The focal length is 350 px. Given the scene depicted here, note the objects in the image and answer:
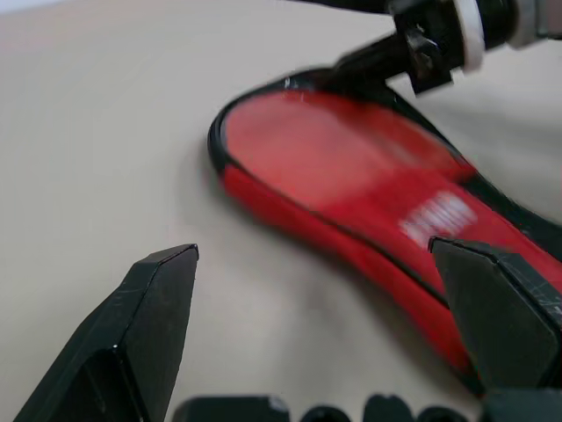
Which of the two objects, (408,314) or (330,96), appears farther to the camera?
(330,96)

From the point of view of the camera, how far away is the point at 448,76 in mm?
226

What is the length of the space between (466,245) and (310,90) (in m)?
0.209

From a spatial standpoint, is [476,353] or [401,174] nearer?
[476,353]

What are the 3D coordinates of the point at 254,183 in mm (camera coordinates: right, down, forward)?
(-14, -17, 188)

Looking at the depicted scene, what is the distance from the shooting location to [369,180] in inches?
8.23

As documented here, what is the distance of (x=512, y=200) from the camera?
22.8cm

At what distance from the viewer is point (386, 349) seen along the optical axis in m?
0.143

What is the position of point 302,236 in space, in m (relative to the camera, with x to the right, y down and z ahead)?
(0.012, 0.012, 0.184)

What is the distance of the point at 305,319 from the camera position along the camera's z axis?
5.94 inches

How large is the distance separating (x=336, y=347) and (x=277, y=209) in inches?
2.98

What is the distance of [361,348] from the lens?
143 millimetres

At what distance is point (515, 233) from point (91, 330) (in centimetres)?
18.0

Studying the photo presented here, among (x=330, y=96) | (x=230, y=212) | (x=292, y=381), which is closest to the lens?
(x=292, y=381)

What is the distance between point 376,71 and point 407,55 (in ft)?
0.076

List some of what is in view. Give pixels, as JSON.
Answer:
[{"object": "case", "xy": [351, 167]}]

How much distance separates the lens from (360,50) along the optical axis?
24.7 centimetres

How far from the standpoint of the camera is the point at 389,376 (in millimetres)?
134
